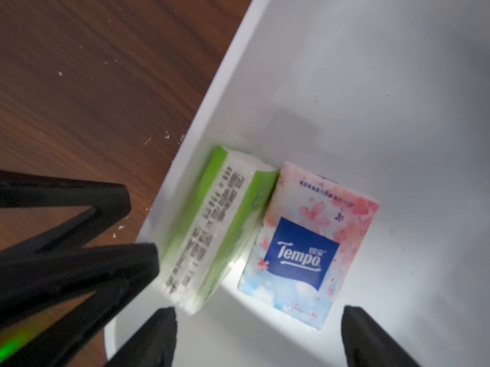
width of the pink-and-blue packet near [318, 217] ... 2.1 in.
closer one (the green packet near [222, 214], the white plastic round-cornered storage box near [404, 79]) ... The green packet.
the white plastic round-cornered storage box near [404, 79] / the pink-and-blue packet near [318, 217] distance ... 3.5 in.
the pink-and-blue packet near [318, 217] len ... 2.9 in.
